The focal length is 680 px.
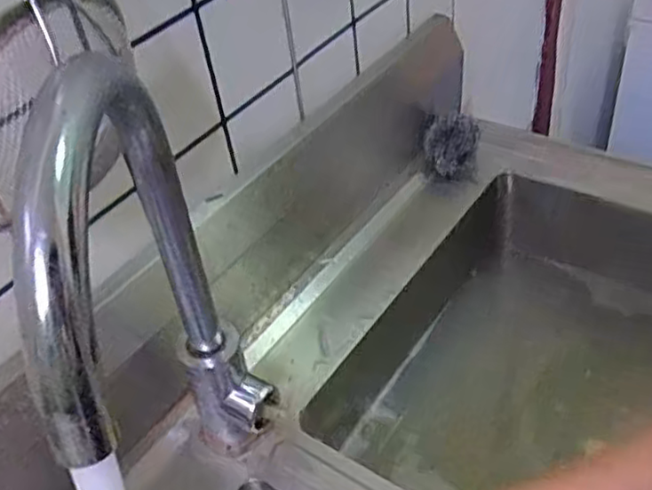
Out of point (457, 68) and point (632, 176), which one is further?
point (457, 68)

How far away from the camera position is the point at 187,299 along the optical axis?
43.8 centimetres

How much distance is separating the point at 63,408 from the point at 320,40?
0.50m

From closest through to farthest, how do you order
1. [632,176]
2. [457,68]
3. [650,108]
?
1. [632,176]
2. [457,68]
3. [650,108]

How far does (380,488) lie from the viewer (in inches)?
20.31

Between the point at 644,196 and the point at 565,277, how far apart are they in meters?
0.15

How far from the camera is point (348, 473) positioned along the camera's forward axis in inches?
20.82

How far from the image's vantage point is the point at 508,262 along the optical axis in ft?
2.85

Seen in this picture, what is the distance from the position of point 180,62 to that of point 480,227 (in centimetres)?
46.5

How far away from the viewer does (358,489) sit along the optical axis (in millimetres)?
517

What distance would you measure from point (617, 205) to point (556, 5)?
516 millimetres

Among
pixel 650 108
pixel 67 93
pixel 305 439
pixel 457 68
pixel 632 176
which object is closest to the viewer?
pixel 67 93

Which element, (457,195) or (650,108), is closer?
(457,195)

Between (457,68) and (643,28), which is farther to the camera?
(643,28)

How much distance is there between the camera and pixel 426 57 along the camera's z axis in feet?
2.65

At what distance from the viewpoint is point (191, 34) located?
516 mm

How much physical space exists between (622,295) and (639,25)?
0.76m

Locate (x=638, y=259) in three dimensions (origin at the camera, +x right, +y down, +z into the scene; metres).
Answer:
(0.355, 0.016, 0.777)

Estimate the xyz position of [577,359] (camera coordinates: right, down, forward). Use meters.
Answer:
(0.312, 0.142, 0.847)

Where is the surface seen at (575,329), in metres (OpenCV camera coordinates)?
(0.299, 0.101, 0.819)

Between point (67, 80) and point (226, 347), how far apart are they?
0.27 meters

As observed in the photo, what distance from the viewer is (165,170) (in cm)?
36.5

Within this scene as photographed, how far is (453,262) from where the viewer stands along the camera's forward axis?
0.90 meters
